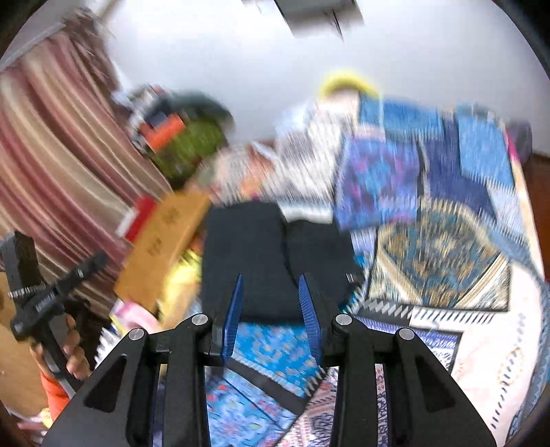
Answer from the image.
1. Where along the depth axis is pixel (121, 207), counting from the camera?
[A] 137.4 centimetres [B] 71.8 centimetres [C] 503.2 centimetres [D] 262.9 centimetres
A
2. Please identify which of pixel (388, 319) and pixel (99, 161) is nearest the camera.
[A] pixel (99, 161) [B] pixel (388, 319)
B
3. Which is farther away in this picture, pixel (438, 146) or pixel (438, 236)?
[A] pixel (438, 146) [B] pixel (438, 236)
A
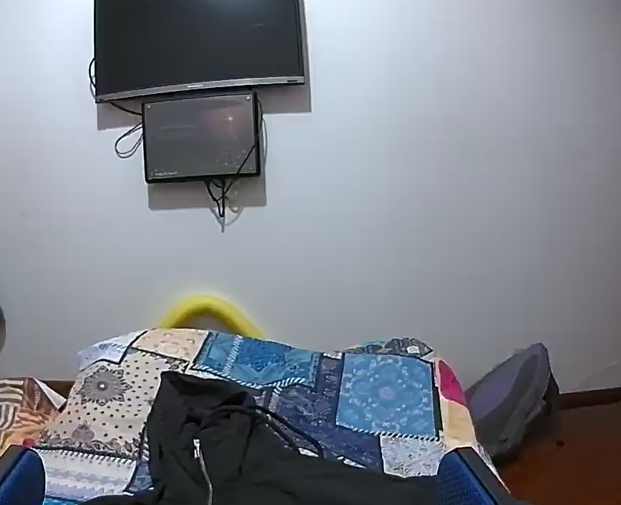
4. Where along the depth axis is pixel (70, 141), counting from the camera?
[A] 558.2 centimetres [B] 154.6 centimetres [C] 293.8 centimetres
B
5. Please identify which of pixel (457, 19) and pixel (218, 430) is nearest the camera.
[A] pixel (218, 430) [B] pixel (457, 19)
A
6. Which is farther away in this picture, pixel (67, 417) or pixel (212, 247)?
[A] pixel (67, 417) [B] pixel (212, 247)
B
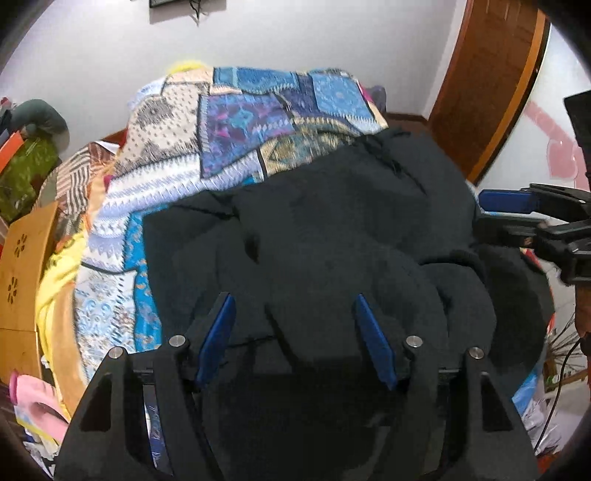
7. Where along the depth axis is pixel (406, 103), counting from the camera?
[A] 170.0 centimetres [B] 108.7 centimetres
A
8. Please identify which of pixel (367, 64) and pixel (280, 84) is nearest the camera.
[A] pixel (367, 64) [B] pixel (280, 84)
B
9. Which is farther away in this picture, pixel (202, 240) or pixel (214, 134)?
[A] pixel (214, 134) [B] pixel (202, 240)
A
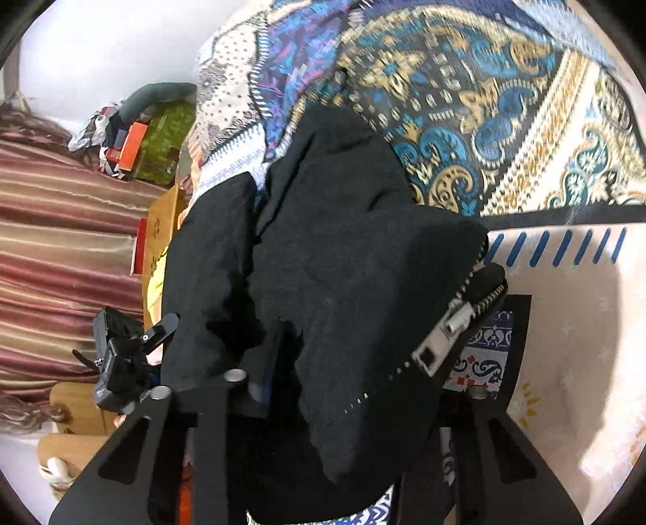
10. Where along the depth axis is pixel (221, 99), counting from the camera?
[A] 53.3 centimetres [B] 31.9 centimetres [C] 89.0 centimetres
B
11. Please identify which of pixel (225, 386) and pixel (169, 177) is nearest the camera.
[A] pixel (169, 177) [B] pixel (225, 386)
B
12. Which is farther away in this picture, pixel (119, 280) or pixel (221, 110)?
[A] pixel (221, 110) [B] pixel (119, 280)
B
